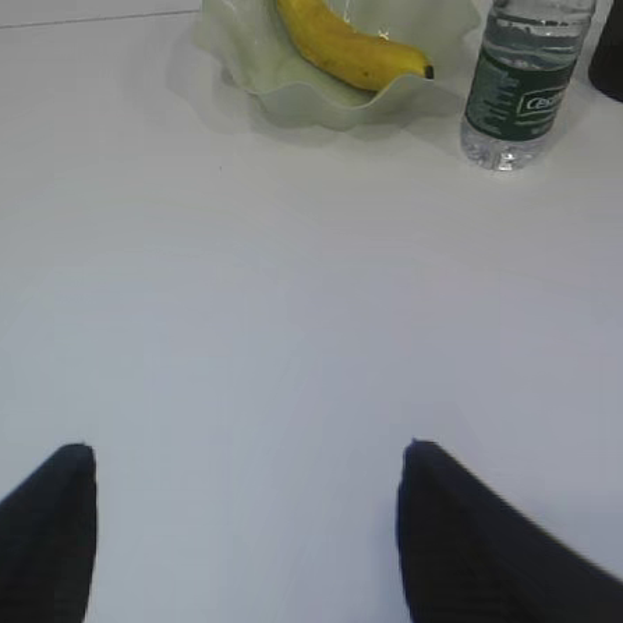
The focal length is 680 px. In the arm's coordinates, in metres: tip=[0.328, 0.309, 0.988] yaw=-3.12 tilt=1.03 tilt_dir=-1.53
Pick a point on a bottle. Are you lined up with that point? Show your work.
Bottle: pixel (534, 38)
Spot straight below the gripper: below the image
Error right in the image ≈ 0.172 m
Error up in the image ≈ 0.339 m
Image right, in the arm's axes = (cos(yaw), sin(yaw)) = (cos(-3.12), sin(-3.12)) = (-1.000, -0.022)
Image up, in the arm's axes = (-sin(yaw), cos(yaw)) = (0.022, -1.000)
Move = error right × image right + error up × image up = 0.172 × (-1.000, -0.022) + 0.339 × (0.022, -1.000) = (-0.165, -0.343) m
Target = tip + move = (0.328, 0.309) + (-0.165, -0.343) = (0.163, -0.034) m
Length of the move = √((-0.165)² + (-0.343)²) = 0.381 m
Lined up (within 0.02 m)? 0.381 ≥ 0.02, so no
